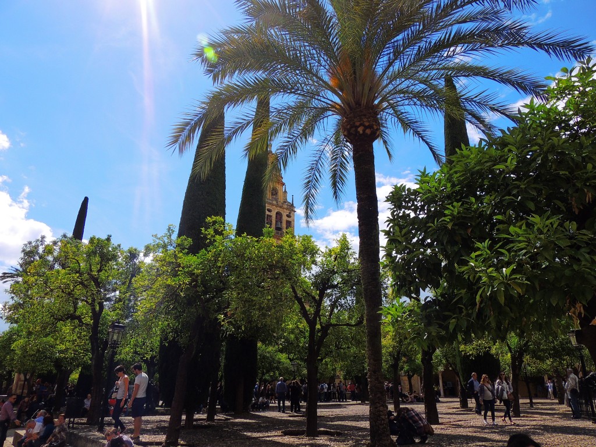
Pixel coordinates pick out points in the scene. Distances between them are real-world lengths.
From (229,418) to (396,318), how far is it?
52.9ft

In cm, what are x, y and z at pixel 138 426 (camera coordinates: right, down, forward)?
(-374, 477, 978)

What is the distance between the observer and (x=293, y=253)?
40.1ft

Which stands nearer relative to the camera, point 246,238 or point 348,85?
point 348,85

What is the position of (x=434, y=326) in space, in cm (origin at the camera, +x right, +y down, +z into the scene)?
(152, 115, 464)

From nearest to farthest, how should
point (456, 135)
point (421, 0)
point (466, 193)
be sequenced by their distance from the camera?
point (466, 193), point (421, 0), point (456, 135)

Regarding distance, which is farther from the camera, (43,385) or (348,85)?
(43,385)

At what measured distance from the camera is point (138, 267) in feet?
62.1

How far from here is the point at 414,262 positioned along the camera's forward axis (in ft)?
17.0

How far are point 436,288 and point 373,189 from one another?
4.94 metres

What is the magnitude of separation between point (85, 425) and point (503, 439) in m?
14.0

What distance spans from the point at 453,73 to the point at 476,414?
15.2 meters

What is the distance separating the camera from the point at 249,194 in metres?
23.6

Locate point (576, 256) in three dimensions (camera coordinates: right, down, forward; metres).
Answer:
(2.50, 0.30, 3.75)

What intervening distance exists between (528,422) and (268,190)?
38.8ft

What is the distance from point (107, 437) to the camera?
7.89 m

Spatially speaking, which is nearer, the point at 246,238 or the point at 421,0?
the point at 421,0

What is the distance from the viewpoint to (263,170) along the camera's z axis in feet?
81.6

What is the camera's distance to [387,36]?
9.28 m

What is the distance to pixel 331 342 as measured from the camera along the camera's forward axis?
1591 cm

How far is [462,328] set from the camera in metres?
4.69

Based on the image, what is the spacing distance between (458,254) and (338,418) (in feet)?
51.0

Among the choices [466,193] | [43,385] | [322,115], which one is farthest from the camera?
[43,385]
